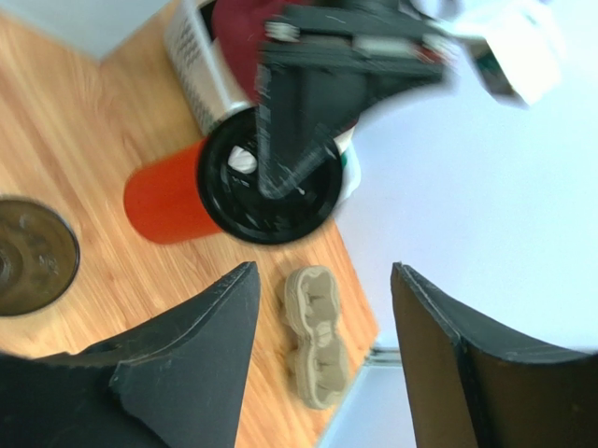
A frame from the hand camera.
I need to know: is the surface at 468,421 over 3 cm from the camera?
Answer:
yes
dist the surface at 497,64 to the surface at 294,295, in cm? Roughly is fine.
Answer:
approximately 44 cm
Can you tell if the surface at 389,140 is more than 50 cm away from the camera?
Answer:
yes
